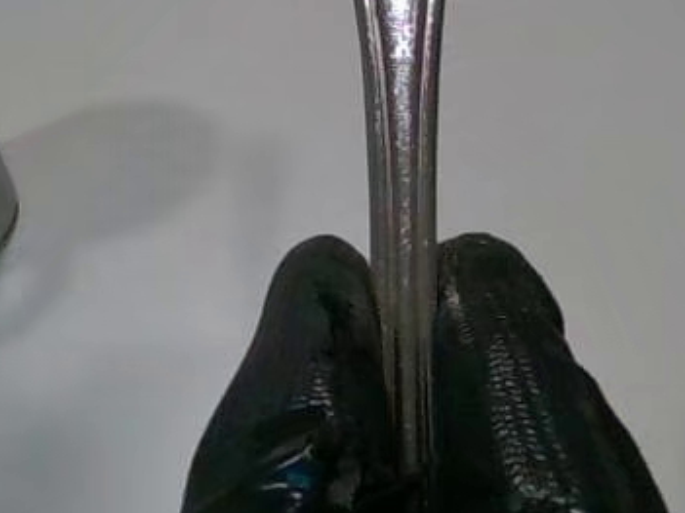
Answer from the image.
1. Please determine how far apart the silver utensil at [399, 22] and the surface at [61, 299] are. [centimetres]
19.3
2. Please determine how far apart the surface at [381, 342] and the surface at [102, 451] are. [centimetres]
15.6
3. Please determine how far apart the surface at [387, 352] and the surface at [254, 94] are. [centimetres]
25.8
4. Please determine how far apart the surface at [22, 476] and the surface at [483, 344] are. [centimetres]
18.1
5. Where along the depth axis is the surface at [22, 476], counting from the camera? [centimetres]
21.7
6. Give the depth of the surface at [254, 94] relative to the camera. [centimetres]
32.9
